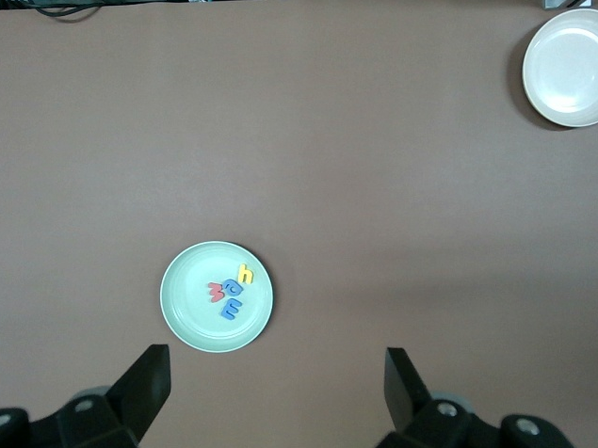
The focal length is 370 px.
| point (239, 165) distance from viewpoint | 66 centimetres |
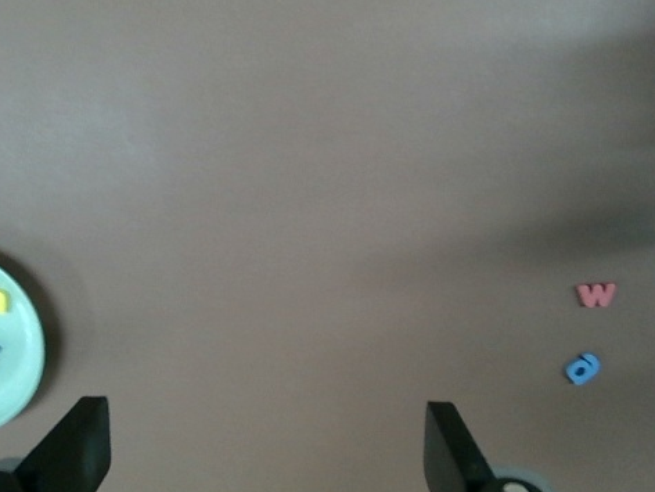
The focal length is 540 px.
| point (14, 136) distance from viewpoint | 50 centimetres |
